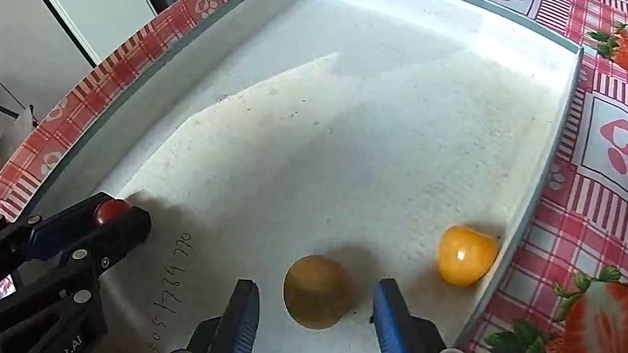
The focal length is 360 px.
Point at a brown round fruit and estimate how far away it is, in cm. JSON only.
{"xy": [318, 290], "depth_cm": 12.6}
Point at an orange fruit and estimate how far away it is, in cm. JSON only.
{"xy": [466, 255], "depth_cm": 12.5}
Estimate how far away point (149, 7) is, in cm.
102.4
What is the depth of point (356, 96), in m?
0.193
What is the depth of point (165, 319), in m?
0.151
